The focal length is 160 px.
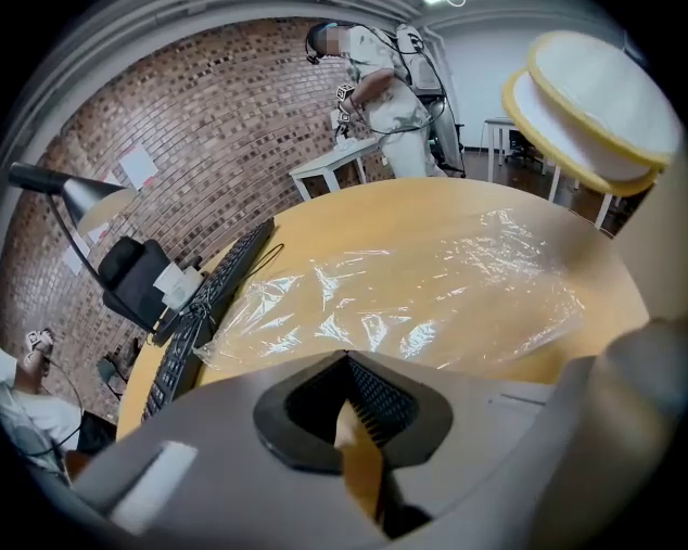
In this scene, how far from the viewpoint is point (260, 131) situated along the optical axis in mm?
987

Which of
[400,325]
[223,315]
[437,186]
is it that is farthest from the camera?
[437,186]

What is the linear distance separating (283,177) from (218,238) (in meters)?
0.77

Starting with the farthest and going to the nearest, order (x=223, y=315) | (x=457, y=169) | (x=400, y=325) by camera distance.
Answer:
(x=457, y=169), (x=223, y=315), (x=400, y=325)

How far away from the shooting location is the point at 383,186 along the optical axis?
31.3 centimetres

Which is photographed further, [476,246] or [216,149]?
[216,149]

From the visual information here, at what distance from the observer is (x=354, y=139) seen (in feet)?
3.47

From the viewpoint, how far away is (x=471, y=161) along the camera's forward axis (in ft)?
6.61

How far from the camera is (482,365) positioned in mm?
77

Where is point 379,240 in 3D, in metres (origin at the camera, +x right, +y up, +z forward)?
(0.044, 0.043, 0.197)

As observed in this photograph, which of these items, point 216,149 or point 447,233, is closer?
point 447,233

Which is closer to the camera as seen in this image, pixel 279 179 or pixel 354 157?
pixel 354 157

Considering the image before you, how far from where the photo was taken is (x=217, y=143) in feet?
2.74

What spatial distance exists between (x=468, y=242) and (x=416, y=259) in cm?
6.0

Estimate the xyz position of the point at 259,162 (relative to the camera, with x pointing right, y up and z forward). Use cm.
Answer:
(-69.5, 93.4, 110.1)

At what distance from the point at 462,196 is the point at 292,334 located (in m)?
0.29

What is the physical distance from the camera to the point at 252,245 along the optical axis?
0.28 meters

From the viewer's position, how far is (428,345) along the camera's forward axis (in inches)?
4.60

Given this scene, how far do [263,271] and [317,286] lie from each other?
0.12m

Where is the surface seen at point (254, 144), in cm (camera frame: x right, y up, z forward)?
(-72.4, 105.5, 101.0)

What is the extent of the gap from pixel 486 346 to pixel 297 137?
1.77 m

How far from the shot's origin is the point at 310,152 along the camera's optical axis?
1318 mm

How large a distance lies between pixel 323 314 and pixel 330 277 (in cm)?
4.7
